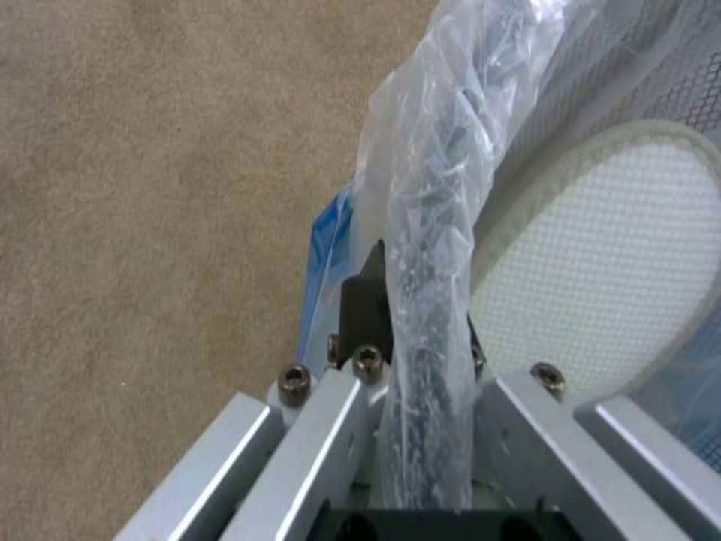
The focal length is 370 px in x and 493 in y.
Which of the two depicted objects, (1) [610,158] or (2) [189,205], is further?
(2) [189,205]

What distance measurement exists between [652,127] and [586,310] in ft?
0.23

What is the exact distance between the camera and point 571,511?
6.7 centimetres

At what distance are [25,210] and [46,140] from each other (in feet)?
0.20

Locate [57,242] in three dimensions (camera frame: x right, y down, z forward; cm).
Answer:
(-29.0, -2.3, 34.9)

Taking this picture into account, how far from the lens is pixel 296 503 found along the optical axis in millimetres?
62

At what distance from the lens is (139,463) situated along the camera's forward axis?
33.2 centimetres

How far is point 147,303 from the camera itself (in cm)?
36.5

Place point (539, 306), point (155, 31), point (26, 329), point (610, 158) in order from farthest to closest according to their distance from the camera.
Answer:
point (155, 31) → point (26, 329) → point (539, 306) → point (610, 158)

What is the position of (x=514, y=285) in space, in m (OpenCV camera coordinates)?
(0.077, 0.004, 0.181)

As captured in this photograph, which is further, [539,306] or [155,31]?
[155,31]

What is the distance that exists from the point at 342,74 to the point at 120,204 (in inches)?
12.46

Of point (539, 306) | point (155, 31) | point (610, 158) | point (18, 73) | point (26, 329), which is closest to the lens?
point (610, 158)

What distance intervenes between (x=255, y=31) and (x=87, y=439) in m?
0.41

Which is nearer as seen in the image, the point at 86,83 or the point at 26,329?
the point at 26,329

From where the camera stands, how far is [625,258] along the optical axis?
18.6 cm

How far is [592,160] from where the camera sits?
16.8cm

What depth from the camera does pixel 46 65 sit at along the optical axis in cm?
38.3

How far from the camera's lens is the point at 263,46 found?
490mm

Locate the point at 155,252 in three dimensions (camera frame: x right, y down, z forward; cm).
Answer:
(-21.2, -1.6, 37.9)

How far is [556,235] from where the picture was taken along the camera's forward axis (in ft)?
0.58

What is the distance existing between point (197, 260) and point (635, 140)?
1.236 ft

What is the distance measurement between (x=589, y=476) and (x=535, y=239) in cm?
12.6
